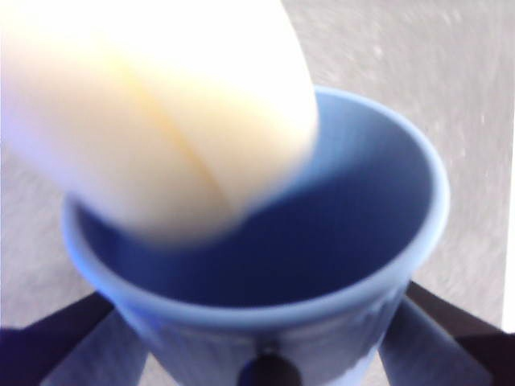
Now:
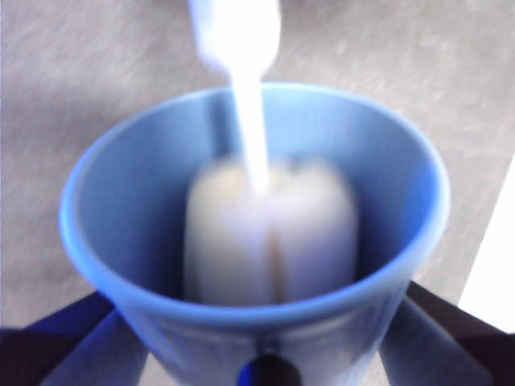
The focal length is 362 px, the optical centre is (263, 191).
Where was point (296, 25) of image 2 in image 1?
out of view
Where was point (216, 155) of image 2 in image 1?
out of view
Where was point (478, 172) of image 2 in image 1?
[475, 51]
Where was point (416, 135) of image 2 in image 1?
moved
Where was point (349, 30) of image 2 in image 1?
out of view
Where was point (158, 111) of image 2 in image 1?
out of view
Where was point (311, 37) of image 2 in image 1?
out of view
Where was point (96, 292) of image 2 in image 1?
on the gripper
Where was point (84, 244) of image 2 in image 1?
moved
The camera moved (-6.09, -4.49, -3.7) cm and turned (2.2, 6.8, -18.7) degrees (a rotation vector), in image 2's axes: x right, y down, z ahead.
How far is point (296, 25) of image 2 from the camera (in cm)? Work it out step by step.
Same point in image 1: out of view, so can't triangulate
Depth ≈ 21.4 cm
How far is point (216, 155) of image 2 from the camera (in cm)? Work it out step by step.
Same point in image 1: out of view, so can't triangulate
Depth ≈ 11.7 cm
